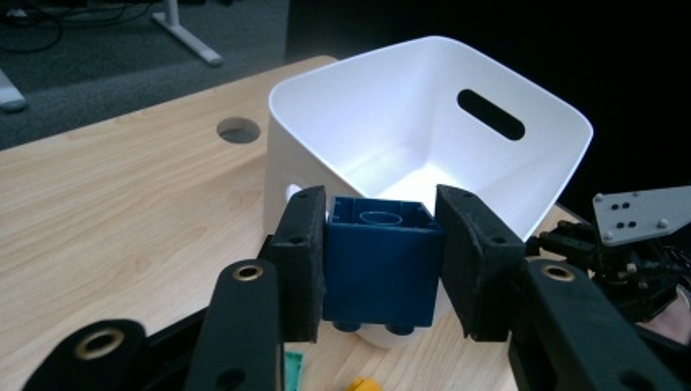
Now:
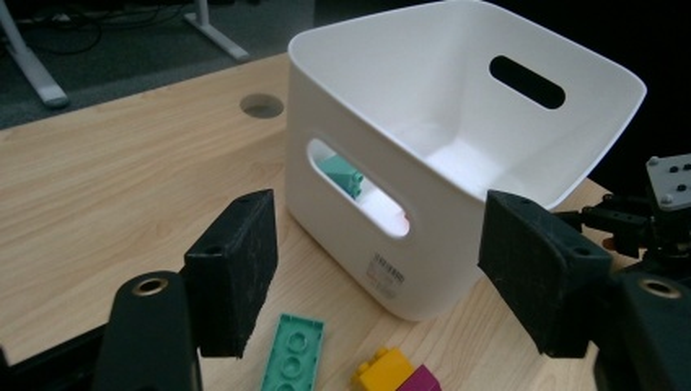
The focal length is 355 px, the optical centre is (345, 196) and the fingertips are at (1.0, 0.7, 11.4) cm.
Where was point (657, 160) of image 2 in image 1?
[601, 197]
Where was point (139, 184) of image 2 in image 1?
[116, 217]
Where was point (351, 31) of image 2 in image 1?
[324, 78]
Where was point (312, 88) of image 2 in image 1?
[287, 139]
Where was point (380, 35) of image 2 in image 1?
[353, 77]
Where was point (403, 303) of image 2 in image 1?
[375, 330]
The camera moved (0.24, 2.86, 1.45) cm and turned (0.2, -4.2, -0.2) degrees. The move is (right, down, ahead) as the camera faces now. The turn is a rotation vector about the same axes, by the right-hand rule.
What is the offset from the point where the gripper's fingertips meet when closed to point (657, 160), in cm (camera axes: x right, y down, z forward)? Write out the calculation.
Match in image 1: (601, 197)
Lens distortion: small
With the camera's turn undone = (601, 197) rotated by (-0.2, 4.2, 0.2) degrees = (643, 199)
Disparity in y = 199 − 160 = 39 px
Pixels from centre = 199 − 196 = 3 px
Depth = (focal length × move down − pixels from centre × move ahead) ÷ disparity = (355 × 2.86 − 3 × 1.45) ÷ 39 = (1015.3 − 4.35) ÷ 39 = 1010.95 ÷ 39 = 25.9 cm
Right of the camera ≈ 23.0 cm
Down from the camera ≈ -2.7 cm
From the fingertips = (right, down, depth) − fingertips = (23.0, -2.7, 25.9) − (1.0, 0.7, 11.4) = (22.0, -3.4, 14.5) cm
Between the fingers? no
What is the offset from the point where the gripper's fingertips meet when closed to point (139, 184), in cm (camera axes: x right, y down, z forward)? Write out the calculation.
Match in image 1: (116, 217)
Lens distortion: small
With the camera's turn undone = (116, 217) rotated by (-0.2, 4.2, 0.2) degrees = (151, 217)
Disparity in y = 217 − 184 = 33 px
Pixels from centre = 217 − 196 = 21 px
Depth = (focal length × move down − pixels from centre × move ahead) ÷ disparity = (355 × 2.86 − 21 × 1.45) ÷ 33 = (1015.3 − 30.45) ÷ 33 = 984.85 ÷ 33 = 29.8 cm
Right of the camera ≈ -17.5 cm
Down from the camera ≈ -1.0 cm
From the fingertips = (right, down, depth) − fingertips = (-17.5, -1.0, 29.8) − (1.0, 0.7, 11.4) = (-18.5, -1.7, 18.4) cm
Between the fingers? no
